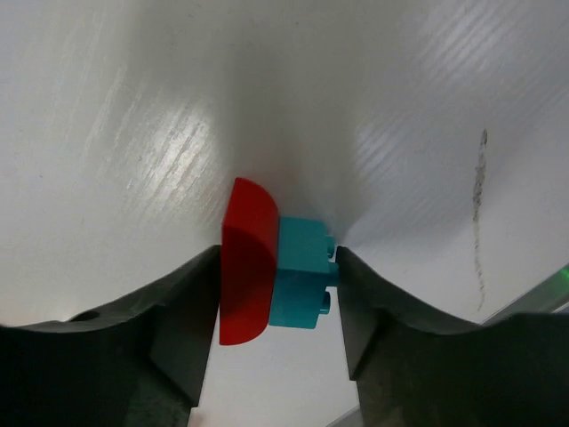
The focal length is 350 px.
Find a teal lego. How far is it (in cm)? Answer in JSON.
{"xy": [307, 270], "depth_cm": 12.1}
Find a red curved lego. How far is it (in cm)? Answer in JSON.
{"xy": [250, 231], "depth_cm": 11.4}
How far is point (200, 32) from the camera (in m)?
0.107
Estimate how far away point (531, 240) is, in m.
0.152
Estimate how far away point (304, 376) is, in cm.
21.0
